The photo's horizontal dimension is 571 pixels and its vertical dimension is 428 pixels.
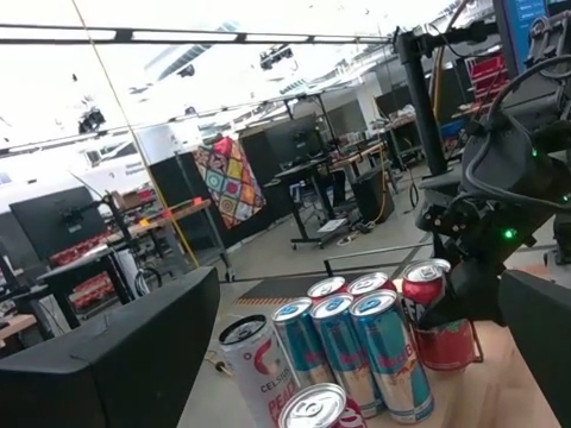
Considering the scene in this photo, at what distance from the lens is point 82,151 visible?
17.734 feet

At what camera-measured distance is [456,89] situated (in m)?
6.039

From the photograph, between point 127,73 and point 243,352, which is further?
point 127,73

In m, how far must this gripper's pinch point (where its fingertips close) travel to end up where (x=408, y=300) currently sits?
0.349

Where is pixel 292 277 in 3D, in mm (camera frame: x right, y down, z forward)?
(74, 627, 3808)

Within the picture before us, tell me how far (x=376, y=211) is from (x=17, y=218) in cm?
330.7

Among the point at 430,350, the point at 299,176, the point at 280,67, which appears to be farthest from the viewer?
the point at 280,67

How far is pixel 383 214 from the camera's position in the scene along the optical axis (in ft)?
14.485

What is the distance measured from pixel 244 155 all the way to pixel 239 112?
0.660 m

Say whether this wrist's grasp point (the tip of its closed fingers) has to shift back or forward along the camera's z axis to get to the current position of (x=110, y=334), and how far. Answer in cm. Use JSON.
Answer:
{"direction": "back", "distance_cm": 3.8}

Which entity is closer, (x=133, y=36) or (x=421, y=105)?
(x=421, y=105)

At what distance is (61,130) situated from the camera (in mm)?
5285

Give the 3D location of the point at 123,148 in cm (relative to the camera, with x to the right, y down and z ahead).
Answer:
(-225.1, -92.3, 564.1)

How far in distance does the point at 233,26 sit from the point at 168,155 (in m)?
2.201

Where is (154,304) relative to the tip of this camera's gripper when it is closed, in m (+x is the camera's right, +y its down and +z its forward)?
(-0.049, -0.001, -0.024)

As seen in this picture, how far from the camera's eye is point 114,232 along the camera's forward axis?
3464mm

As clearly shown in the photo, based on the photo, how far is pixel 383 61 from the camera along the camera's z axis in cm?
555.4

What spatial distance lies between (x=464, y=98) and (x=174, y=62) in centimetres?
445.7

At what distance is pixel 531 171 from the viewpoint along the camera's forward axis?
11.61 inches

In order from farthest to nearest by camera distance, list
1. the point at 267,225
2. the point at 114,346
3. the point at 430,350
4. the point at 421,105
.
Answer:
the point at 267,225
the point at 421,105
the point at 430,350
the point at 114,346

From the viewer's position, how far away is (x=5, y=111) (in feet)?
15.945

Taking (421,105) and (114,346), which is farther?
(421,105)

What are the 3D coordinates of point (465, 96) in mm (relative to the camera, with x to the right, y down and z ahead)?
(2968, -1934, 6062)

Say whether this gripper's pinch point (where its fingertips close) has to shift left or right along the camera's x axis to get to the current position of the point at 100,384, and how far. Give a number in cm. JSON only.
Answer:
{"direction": "left", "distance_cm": 5.0}

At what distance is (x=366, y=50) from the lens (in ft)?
18.118

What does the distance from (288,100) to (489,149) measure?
18.289 feet

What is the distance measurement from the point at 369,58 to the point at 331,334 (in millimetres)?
5793
